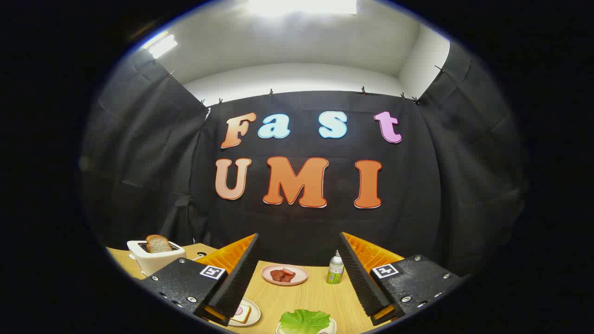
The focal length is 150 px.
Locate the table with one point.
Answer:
(320,297)

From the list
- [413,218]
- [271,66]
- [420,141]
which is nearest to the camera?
[413,218]

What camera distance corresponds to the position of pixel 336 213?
2.604ft

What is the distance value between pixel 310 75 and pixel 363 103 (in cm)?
96.4

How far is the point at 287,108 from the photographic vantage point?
44.05 inches

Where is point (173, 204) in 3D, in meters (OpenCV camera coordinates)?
(-1.004, 0.282, 0.857)

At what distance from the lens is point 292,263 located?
0.726 metres

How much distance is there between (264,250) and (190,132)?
129.6 centimetres

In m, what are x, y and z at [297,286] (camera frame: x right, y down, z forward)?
(-0.013, 0.500, 0.423)

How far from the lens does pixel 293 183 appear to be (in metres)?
0.876

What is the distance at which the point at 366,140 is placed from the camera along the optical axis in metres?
0.933

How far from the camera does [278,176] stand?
0.906m

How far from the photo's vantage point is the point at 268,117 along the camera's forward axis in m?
1.116

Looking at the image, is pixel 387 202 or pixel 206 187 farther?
pixel 206 187

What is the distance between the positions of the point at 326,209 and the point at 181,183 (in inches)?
45.05

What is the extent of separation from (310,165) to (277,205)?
0.328 metres

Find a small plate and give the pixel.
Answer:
(254, 312)

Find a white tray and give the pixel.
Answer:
(331, 328)

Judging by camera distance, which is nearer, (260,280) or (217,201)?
(260,280)

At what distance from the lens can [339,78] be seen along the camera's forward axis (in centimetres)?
150.0
